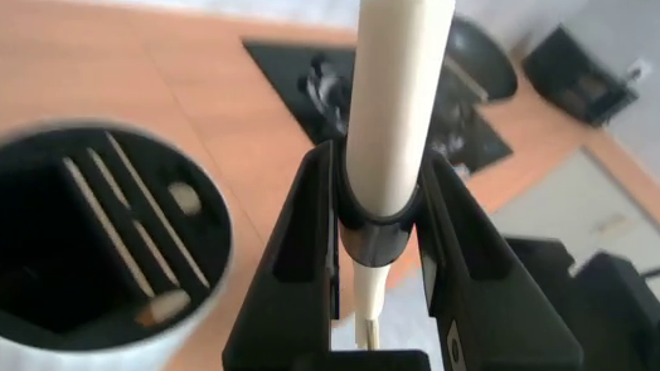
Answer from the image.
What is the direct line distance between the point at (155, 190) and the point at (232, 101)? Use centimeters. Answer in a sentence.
The point at (155, 190) and the point at (232, 101) are 35.9 centimetres apart.
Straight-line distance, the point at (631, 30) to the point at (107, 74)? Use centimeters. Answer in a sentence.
The real-world distance between the point at (631, 30) and the point at (107, 74) is approximately 185.4 centimetres.
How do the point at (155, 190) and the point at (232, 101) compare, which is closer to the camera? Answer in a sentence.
Of the point at (155, 190) and the point at (232, 101), the lower depth value goes to the point at (155, 190).
